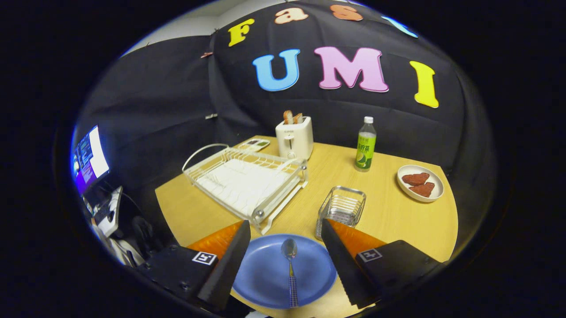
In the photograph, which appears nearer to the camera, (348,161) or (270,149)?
(348,161)

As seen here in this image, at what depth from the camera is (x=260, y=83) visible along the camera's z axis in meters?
0.738

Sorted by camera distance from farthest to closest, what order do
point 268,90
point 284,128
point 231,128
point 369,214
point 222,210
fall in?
point 231,128, point 268,90, point 284,128, point 222,210, point 369,214

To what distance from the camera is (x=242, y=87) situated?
2.637 feet

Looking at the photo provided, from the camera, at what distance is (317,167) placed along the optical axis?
532mm

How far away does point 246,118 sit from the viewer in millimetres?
936

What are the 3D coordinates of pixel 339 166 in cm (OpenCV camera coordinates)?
(20.0, 0.6, 52.4)

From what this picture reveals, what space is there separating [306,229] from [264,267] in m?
0.139

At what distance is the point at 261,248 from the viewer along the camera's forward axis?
9.74 inches

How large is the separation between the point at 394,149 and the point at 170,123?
1.369 metres

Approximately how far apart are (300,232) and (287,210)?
84 millimetres

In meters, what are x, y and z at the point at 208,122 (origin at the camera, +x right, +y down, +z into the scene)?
(-0.600, -0.369, 0.942)

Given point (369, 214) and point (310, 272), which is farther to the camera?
point (369, 214)

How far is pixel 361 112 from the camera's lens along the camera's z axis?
23.22 inches

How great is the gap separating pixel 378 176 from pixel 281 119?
62.7cm

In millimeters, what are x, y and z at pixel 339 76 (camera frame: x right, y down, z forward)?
(253, -485, 536)

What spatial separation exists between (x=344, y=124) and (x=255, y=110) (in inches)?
22.06

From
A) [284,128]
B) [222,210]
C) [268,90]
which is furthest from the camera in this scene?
[268,90]

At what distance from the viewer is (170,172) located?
785mm

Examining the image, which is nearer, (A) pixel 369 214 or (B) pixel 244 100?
(A) pixel 369 214

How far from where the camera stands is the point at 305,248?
0.243 metres

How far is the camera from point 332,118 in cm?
67.8

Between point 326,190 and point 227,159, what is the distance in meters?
0.482
